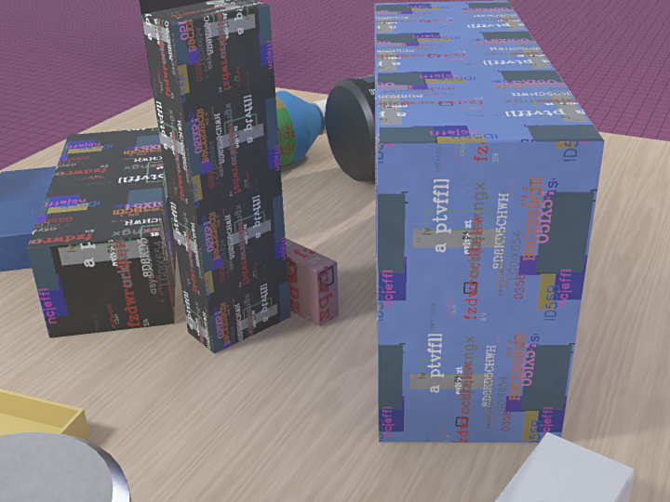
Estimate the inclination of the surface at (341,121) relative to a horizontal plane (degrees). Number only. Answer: 90
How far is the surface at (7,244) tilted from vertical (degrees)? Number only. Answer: 0
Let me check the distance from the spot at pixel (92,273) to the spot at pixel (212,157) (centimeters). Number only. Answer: 11
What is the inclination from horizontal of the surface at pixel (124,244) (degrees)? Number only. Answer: 89
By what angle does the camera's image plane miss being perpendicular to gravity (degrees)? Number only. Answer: 61
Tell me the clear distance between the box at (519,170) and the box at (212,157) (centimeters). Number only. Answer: 5
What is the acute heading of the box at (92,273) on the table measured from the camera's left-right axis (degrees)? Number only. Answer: 81
